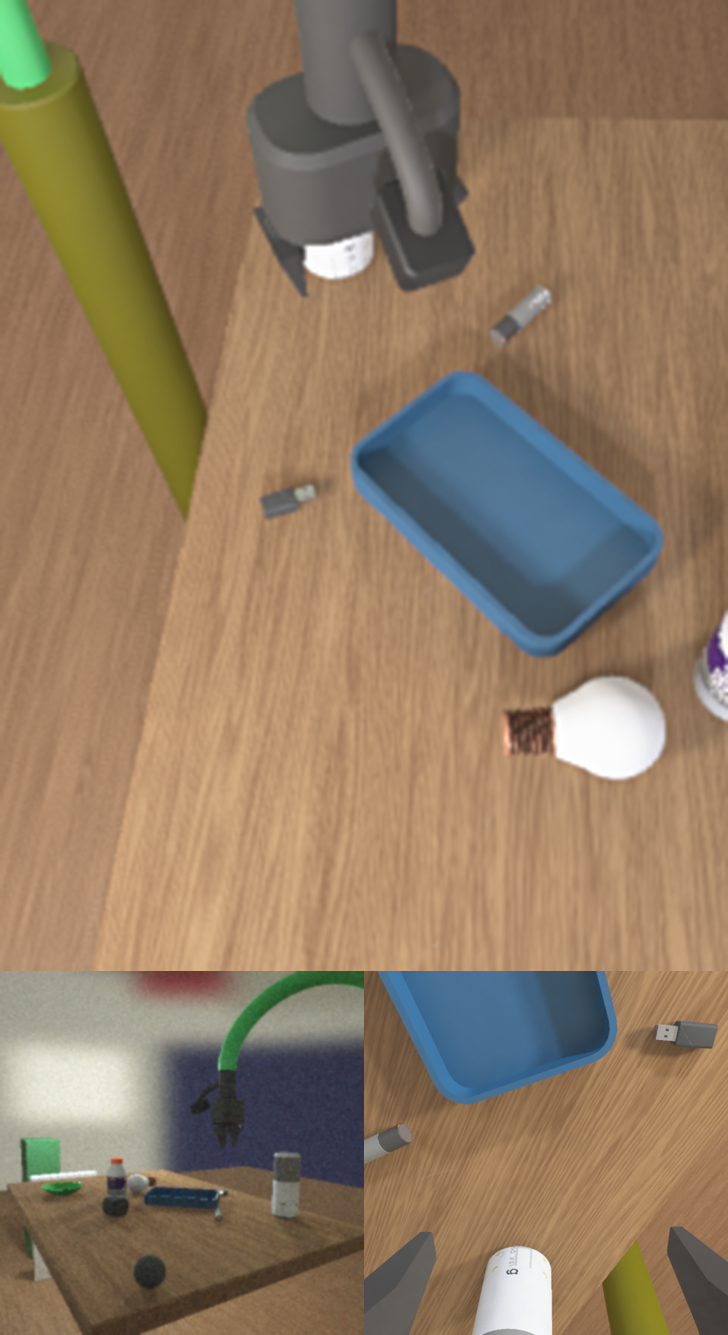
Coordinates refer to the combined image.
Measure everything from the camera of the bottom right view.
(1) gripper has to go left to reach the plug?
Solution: no
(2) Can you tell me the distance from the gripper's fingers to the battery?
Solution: 168 mm
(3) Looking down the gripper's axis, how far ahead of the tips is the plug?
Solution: 123 mm
